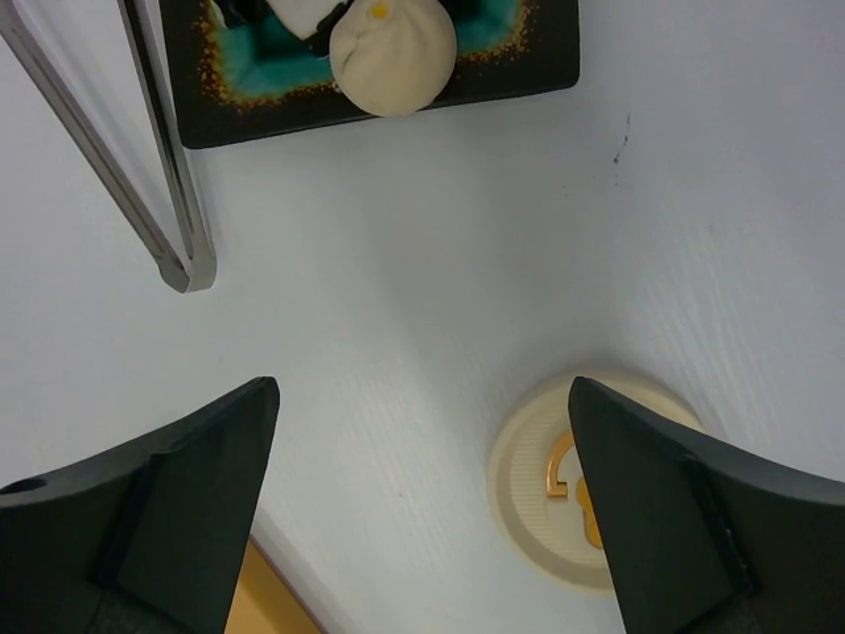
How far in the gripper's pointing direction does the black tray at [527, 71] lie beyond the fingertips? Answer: It's 16.0 cm.
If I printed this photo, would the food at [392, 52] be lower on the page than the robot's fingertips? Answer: No.
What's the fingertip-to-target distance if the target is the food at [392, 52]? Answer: 15.3 cm away.
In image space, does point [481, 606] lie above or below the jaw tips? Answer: Point [481, 606] appears below the jaw tips in the photo.
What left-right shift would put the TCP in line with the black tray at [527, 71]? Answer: Should be 4.8 cm to the right.
